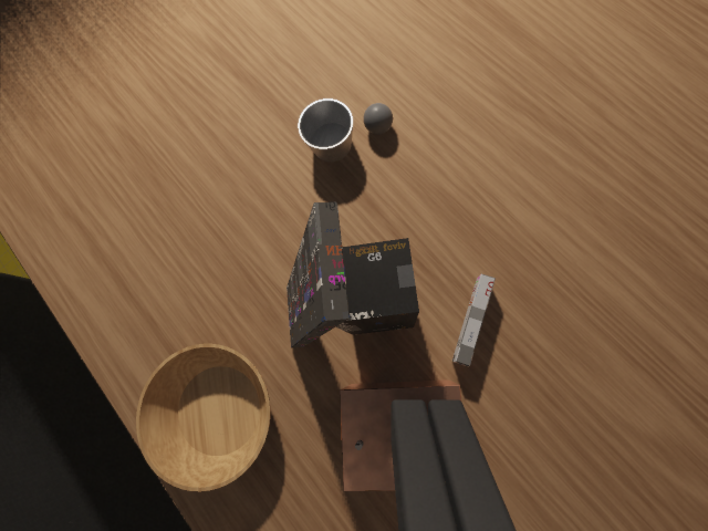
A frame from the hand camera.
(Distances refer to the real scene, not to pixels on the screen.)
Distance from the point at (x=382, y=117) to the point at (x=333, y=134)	5.1 cm
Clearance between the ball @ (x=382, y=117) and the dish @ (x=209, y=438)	22.8 cm
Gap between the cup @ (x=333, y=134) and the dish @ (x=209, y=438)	18.3 cm
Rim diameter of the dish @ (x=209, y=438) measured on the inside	10.4 cm
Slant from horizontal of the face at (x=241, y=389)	0 degrees
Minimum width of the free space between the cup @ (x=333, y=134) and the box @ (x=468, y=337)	16.2 cm
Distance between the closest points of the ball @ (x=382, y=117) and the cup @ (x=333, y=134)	1.3 cm
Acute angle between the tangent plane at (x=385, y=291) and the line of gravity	90 degrees
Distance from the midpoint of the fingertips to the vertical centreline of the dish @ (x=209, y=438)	16.6 cm
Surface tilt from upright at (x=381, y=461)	90 degrees
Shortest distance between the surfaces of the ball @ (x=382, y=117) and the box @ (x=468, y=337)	15.7 cm
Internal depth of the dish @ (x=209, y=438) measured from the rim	3.0 cm
